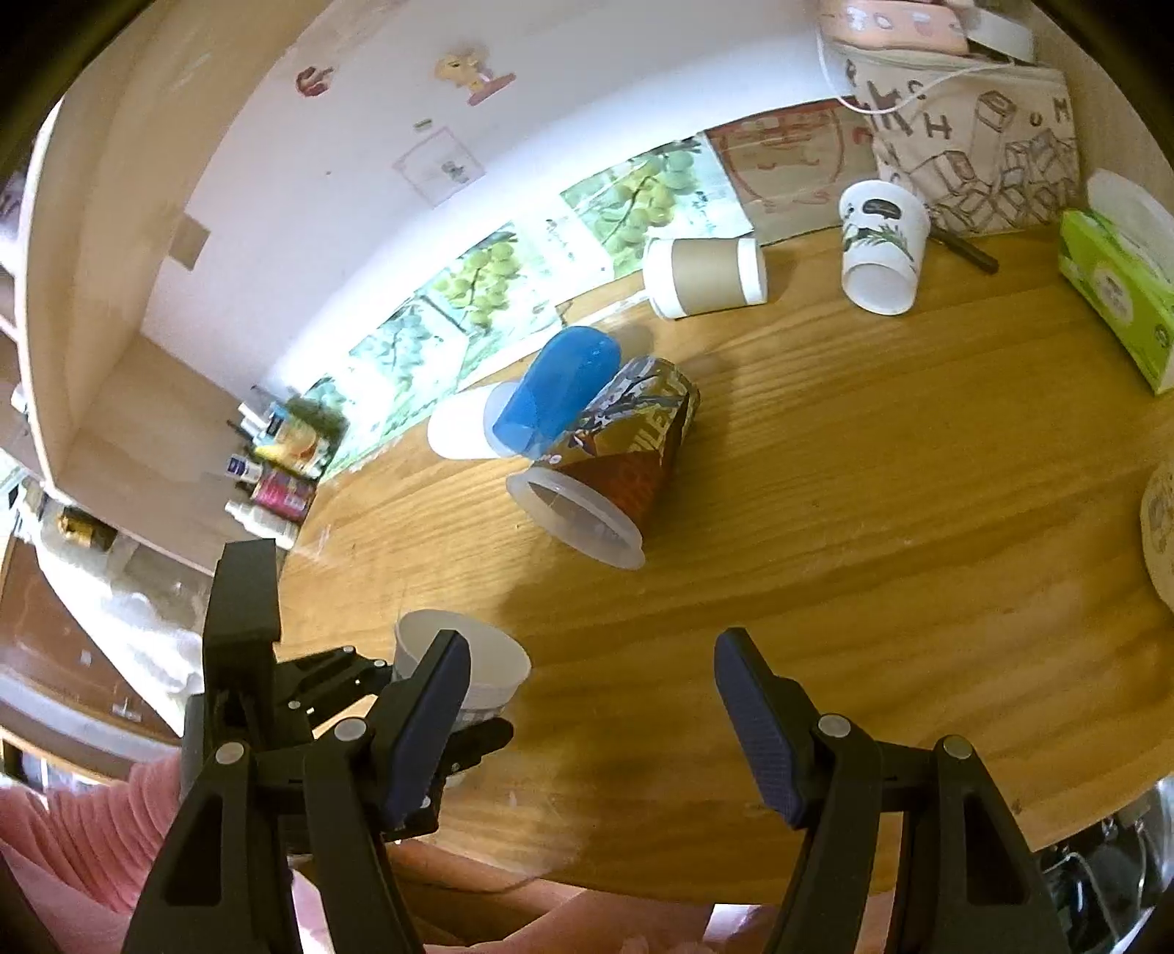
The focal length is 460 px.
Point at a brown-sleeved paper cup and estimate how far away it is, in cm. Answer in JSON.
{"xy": [593, 492], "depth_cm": 22.4}
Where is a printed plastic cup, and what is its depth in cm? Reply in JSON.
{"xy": [886, 220], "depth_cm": 19.9}
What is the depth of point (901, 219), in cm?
19.6
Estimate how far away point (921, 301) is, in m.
0.228
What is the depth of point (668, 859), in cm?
18.4
